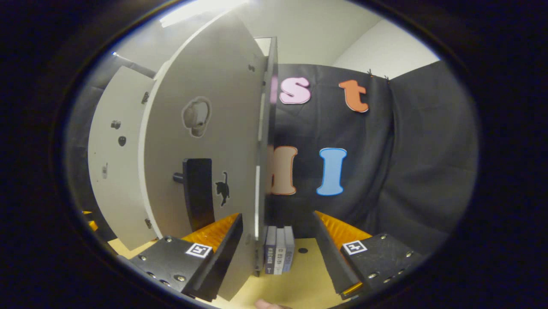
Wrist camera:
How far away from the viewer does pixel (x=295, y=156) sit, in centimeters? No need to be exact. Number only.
74
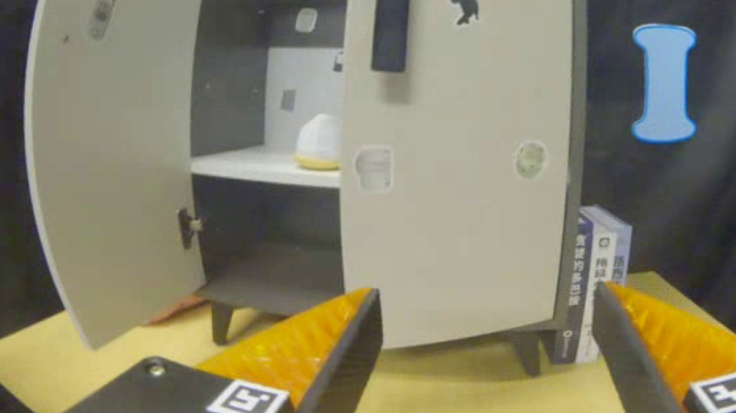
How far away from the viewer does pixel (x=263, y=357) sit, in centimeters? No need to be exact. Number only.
11
